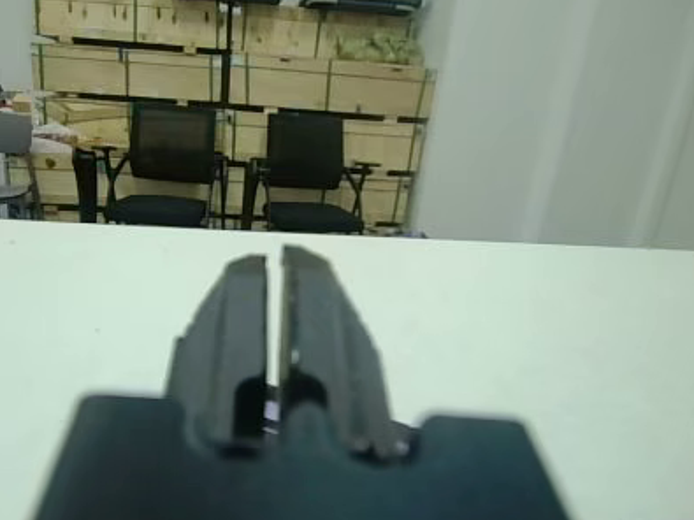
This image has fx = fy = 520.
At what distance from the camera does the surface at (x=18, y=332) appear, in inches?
The camera is 13.1 in from the surface at (x=18, y=332).
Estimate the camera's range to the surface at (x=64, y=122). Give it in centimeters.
250.8 cm from the camera.
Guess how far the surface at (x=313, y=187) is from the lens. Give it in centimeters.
About 263.8 cm from the camera.
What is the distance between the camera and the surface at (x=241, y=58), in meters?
2.601 m from the camera.
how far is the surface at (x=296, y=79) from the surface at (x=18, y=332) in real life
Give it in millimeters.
Roughly 2512 mm.
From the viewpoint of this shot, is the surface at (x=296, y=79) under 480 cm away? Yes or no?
Yes.
